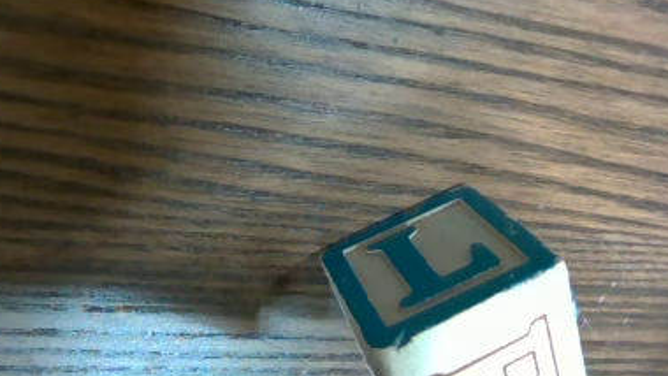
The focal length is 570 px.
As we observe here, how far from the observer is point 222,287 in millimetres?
99

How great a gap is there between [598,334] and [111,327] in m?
0.105

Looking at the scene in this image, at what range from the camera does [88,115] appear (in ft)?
0.272

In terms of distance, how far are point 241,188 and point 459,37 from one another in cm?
4.3

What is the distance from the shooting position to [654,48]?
10.6 centimetres

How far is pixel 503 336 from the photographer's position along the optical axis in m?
0.080

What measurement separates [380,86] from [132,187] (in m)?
0.043

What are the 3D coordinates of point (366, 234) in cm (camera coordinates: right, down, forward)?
(0.6, 0.8, 10.0)

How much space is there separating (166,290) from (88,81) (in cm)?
3.7

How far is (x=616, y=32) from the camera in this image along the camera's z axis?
0.102 m

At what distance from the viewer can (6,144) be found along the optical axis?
81mm

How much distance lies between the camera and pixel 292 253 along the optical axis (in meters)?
0.101

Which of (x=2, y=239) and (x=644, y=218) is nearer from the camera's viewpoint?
(x=2, y=239)

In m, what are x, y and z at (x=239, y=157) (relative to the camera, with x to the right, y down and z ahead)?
(-0.015, -0.005, 0.091)

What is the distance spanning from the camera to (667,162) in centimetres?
11.7

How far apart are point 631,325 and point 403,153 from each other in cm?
7.6

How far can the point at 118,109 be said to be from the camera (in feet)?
0.275

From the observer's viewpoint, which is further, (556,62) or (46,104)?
(556,62)

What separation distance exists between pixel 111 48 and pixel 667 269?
0.401 ft

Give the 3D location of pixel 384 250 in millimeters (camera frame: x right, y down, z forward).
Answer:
(8, 10, 94)
